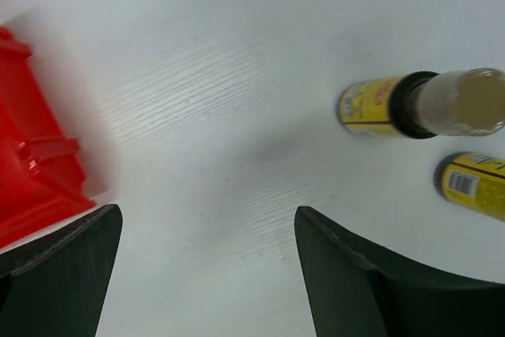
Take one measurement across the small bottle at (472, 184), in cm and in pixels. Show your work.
True size: about 4.2 cm
Edge pixels: (467, 207), (480, 153)
Apparent size = sqrt((480 - 467)^2 + (207 - 153)^2) = 56 px
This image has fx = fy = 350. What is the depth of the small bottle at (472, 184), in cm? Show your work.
Depth = focal length * true size / apparent size = 350 * 4.2 / 56 = 26.2 cm
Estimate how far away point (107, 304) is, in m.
0.327
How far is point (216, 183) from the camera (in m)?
0.301
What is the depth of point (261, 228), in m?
0.305
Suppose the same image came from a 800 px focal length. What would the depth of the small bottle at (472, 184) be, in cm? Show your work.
Depth = focal length * true size / apparent size = 800 * 4.2 / 56 = 60.0 cm
